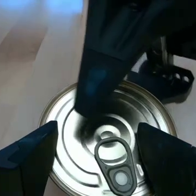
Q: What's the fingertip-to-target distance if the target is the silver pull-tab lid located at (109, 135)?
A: 0.9 cm
